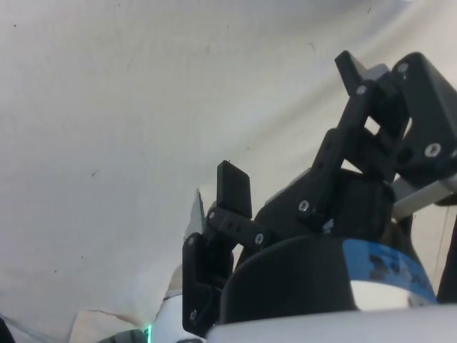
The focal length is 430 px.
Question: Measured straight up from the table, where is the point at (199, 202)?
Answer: 0.0 inches

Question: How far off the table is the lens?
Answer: 21.3 inches

